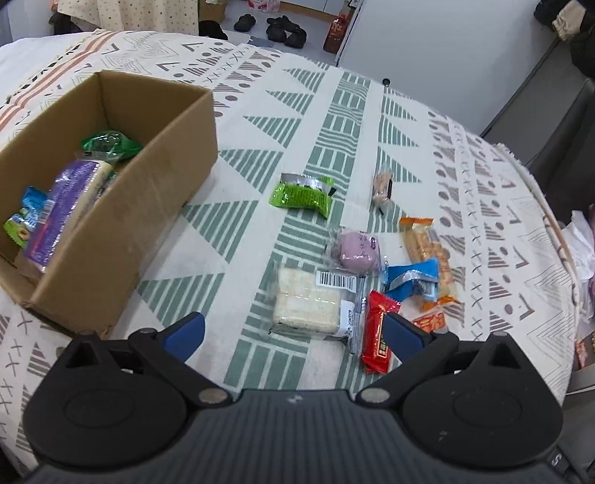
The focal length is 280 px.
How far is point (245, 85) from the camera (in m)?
0.365
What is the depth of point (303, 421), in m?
0.051
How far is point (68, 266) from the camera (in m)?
0.103
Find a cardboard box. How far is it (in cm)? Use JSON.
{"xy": [89, 279], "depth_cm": 12.3}
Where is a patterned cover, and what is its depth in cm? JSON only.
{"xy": [290, 113], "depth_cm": 35.2}
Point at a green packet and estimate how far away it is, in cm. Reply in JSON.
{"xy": [296, 190], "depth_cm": 26.1}
